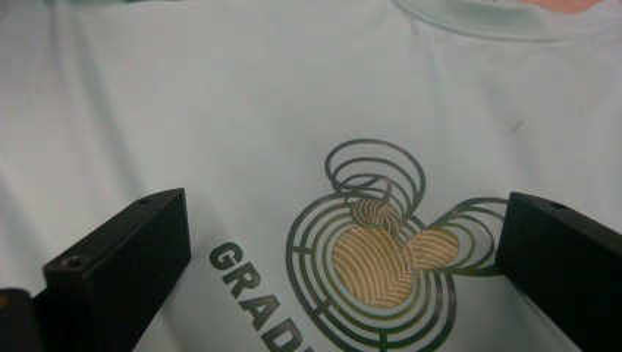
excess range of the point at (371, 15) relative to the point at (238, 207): 0.044 m.
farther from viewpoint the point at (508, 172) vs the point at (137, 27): The point at (137, 27).
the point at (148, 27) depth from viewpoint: 0.142 m.
